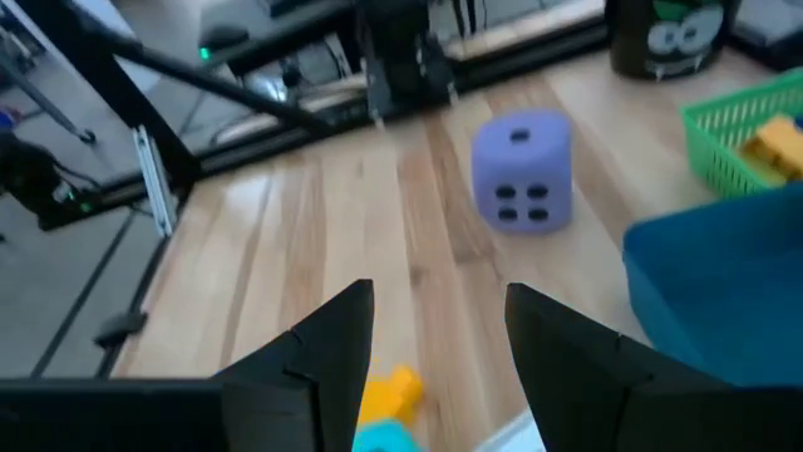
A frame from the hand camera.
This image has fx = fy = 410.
**If the blue bin @ column 715, row 255 is the target, which direction of camera turn would correct the aim, left or right?**
Right

**Would the blue bin @ column 715, row 255 sit on the left once the photo is rotated through 180 degrees?**
Yes

**Relative to the purple die @ column 522, row 142, is the camera's pointing error a rightward one?**
No

